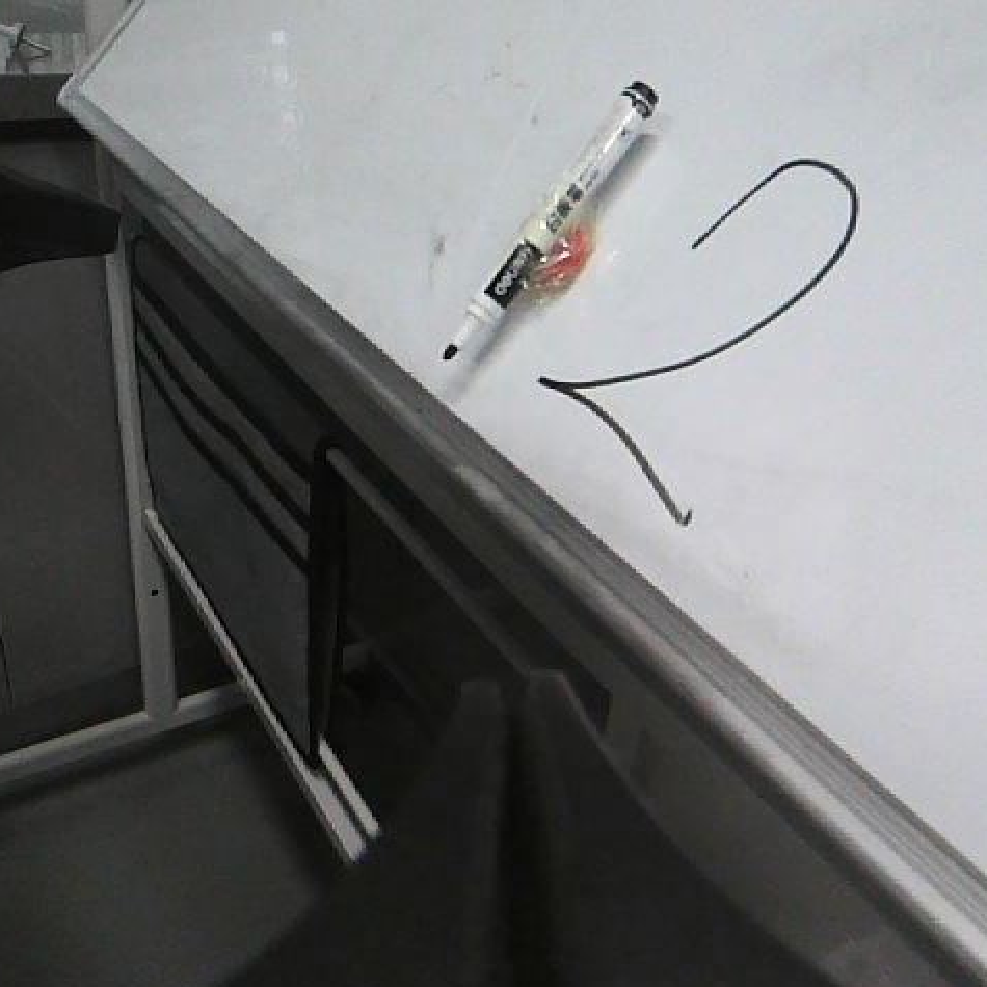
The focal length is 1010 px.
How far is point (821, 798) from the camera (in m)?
0.276
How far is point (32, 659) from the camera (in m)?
1.215
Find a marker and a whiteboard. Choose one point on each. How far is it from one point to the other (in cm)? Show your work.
Marker: pixel (634, 104), depth ≈ 41.3 cm
Whiteboard: pixel (925, 472), depth ≈ 30.4 cm
Offset across the image ≈ 16.7 cm
Depth offset = 41.3 - 30.4 = 10.9 cm
Total distance = √(offset across the image² + depth offset²) = √(16.7² + 10.9²) = 19.9 cm
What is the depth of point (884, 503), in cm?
30.7
